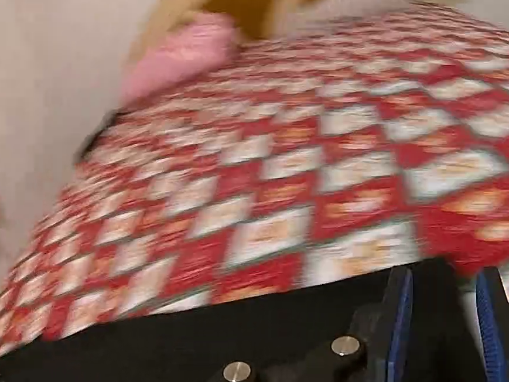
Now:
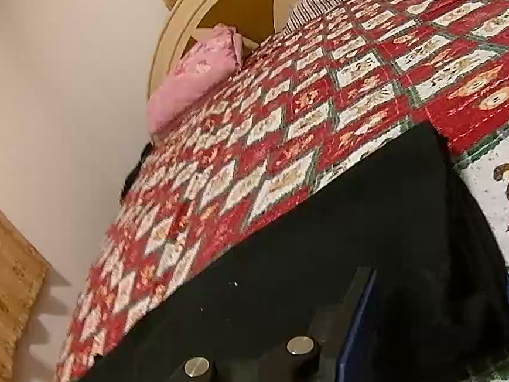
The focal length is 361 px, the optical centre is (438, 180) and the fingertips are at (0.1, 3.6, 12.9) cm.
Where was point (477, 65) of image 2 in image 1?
[479, 178]
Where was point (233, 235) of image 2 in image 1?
[215, 274]
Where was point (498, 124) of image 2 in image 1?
[497, 262]
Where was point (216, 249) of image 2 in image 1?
[190, 281]
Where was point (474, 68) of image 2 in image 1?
[477, 180]
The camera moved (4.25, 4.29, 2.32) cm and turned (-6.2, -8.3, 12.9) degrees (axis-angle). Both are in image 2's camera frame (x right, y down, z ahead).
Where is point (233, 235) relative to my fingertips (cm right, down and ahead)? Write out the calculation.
Match in image 1: (215, 274)
Lens distortion: too large to triangulate
Depth ≈ 28.0 cm
Right of the camera ≈ -18.2 cm
Down from the camera ≈ 4.9 cm
Offset = (right, down, depth) − fingertips = (-18.2, 4.9, 28.0) − (0.1, 3.6, 12.9) = (-18.3, 1.3, 15.1) cm
Between the fingers? no
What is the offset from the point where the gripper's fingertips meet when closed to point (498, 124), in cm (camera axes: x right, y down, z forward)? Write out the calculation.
Match in image 1: (497, 262)
Lens distortion: small
With the camera's turn undone = (497, 262) rotated by (6.2, 8.3, -12.9) degrees = (564, 203)
Shift in y = 203 − 124 = 79 px
Pixels from centre = 203 − 180 = 23 px
Depth = (focal length × move down − pixels from centre × move ahead) ÷ shift = (361 × 4.29 − 23 × 2.32) ÷ 79 = (1548.69 − 53.36) ÷ 79 = 1495.33 ÷ 79 = 18.9 cm
Right of the camera = (x − centre x) × depth ÷ focal length = (498 − 438) × 18.9 ÷ 361 = 3.1 cm
Down from the camera = (y − centre y) × depth ÷ focal length = (124 − 180) × 18.9 ÷ 361 = -2.9 cm
Offset = (right, down, depth) − fingertips = (3.1, -2.9, 18.9) − (0.1, 3.6, 12.9) = (3.0, -6.5, 6.0) cm
Between the fingers? no
